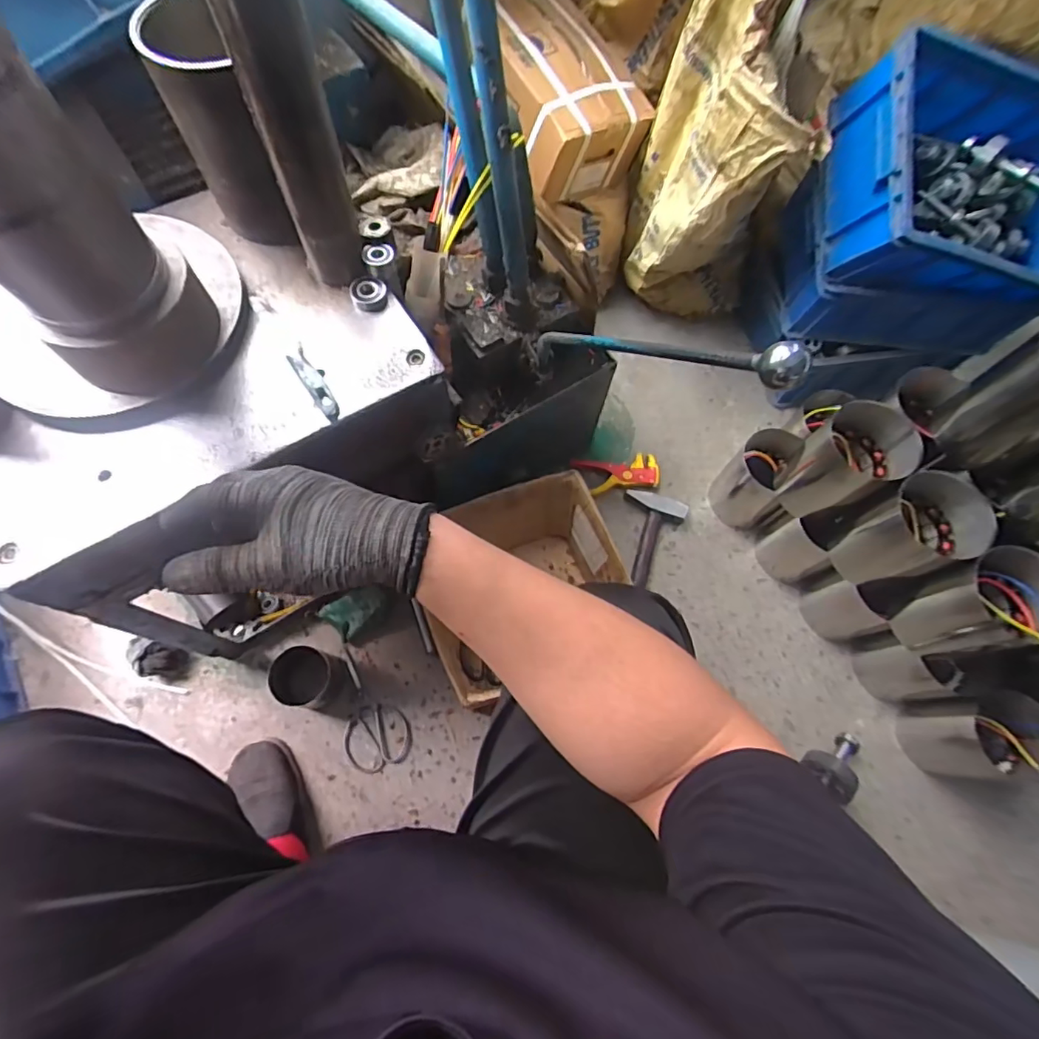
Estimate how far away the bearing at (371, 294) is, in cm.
62.0
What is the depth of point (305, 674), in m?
0.811
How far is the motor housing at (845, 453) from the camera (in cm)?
80.9
